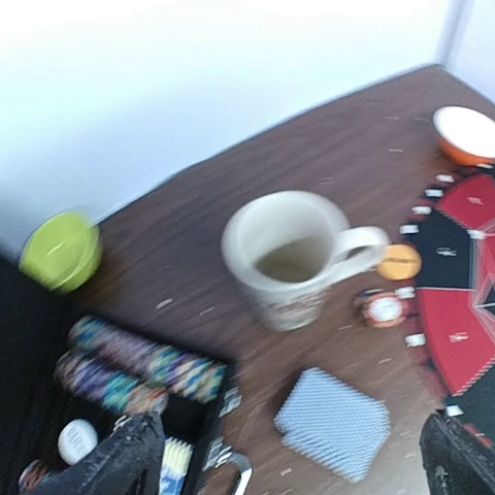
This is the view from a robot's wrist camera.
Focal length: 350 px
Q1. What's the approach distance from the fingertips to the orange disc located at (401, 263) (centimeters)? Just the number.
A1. 31.3

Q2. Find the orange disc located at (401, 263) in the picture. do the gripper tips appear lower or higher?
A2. lower

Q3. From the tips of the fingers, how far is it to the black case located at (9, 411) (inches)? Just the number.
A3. 14.7

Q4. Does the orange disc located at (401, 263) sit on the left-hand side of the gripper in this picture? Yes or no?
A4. no

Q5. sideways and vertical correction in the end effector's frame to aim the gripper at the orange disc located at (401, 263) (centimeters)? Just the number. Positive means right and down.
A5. (13.3, 9.4)

